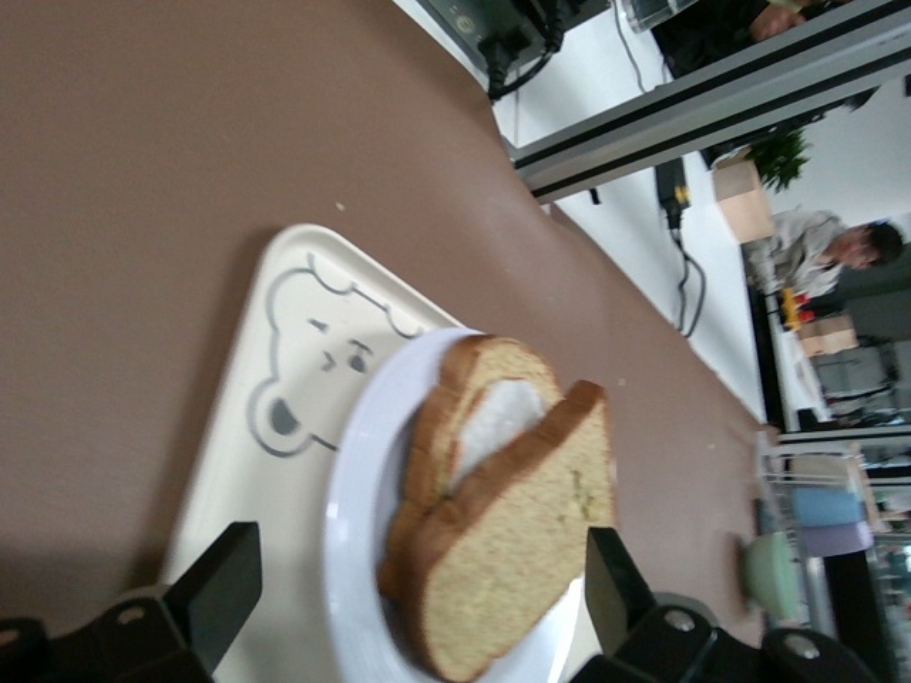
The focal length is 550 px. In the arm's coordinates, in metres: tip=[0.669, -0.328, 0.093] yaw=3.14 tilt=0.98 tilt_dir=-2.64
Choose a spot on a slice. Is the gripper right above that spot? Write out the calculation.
Slice: at (494, 555)
Spot straight below the gripper: (240, 553)
Error right in the picture: about 0.098 m
Error up in the picture: about -0.005 m
Picture right, in the arm's axes = (cos(yaw), sin(yaw)) = (cos(3.14), sin(3.14)) = (-1.000, 0.002)
Picture up, in the arm's axes = (-sin(yaw), cos(yaw)) = (-0.002, -1.000)
Move = error right * picture right + error up * picture up = 0.098 * (-1.000, 0.002) + (-0.005) * (-0.002, -1.000) = (-0.098, 0.005) m
New position = tip + move = (0.669, -0.328) + (-0.098, 0.005) = (0.571, -0.323) m
Length of the move = sqrt((-0.098)^2 + 0.005^2) = 0.098 m
Lined up (within 0.02 m)? 0.098 >= 0.02, so no
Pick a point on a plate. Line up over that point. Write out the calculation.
Plate: at (362, 501)
Spot straight below the gripper: (240, 553)
Error right in the picture: about 0.036 m
Error up in the picture: about 0.019 m
Picture right, in the arm's axes = (cos(yaw), sin(yaw)) = (cos(3.14), sin(3.14)) = (-1.000, 0.002)
Picture up, in the arm's axes = (-sin(yaw), cos(yaw)) = (-0.002, -1.000)
Move = error right * picture right + error up * picture up = 0.036 * (-1.000, 0.002) + 0.019 * (-0.002, -1.000) = (-0.036, -0.019) m
New position = tip + move = (0.669, -0.328) + (-0.036, -0.019) = (0.633, -0.347) m
Length of the move = sqrt((-0.036)^2 + (-0.019)^2) = 0.041 m
Lined up before the move (within 0.02 m)? 0.041 >= 0.02, so no
